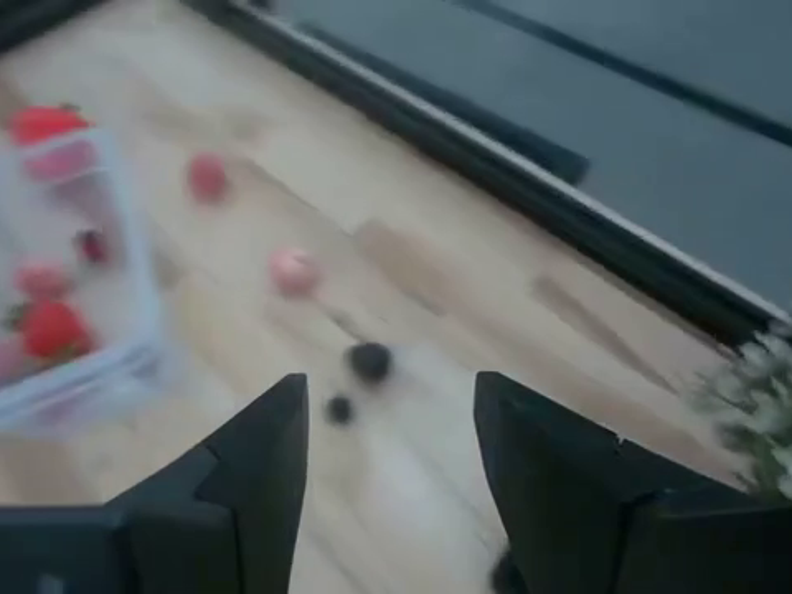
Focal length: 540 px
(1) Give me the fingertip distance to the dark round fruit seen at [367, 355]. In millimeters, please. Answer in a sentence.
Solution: Measured at the fingertips, my distance to the dark round fruit seen at [367, 355] is 205 mm.
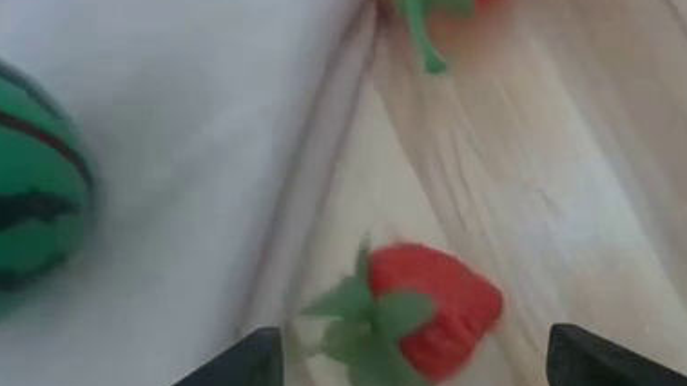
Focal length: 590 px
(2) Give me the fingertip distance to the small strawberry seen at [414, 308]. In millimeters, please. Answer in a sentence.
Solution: Measured at the fingertips, my distance to the small strawberry seen at [414, 308] is 8 mm.
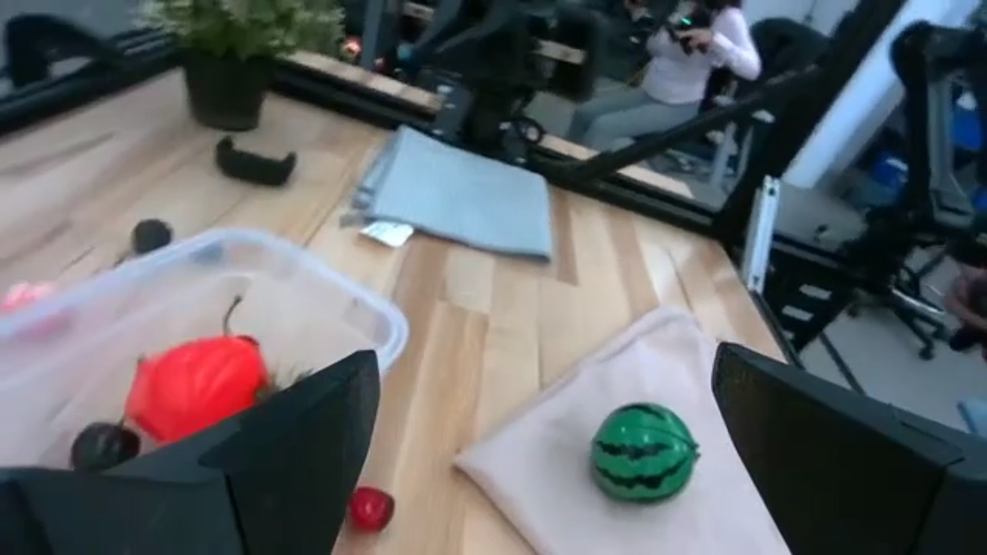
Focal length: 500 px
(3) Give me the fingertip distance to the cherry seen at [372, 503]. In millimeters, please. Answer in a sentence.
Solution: Measured at the fingertips, my distance to the cherry seen at [372, 503] is 173 mm.
